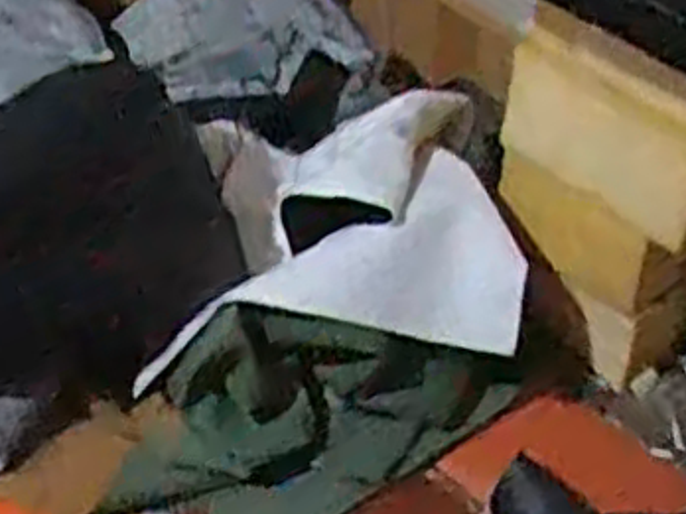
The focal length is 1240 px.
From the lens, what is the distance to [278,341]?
81.6 centimetres

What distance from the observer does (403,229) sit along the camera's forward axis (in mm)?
820

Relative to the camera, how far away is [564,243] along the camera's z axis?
870 mm

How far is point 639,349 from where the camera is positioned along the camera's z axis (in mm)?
881

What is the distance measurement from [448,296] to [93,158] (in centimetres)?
25.0

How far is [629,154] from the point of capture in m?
0.784

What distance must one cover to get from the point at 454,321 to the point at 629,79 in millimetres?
186

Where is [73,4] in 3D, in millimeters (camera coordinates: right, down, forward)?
(-215, -202, 988)

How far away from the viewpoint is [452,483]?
854 mm

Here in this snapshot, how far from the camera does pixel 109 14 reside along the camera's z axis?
1.010 metres

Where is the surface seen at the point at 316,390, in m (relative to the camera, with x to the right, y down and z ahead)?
(-0.018, 0.091, 0.840)

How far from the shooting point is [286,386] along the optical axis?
0.833m

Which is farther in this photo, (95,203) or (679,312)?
(679,312)

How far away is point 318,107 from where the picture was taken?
0.927 metres

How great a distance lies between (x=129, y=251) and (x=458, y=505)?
0.920ft

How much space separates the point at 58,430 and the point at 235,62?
30.1 cm

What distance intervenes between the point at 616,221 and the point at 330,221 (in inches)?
7.16

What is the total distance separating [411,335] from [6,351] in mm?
272

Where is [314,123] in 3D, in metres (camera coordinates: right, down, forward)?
(-0.022, -0.098, 0.926)
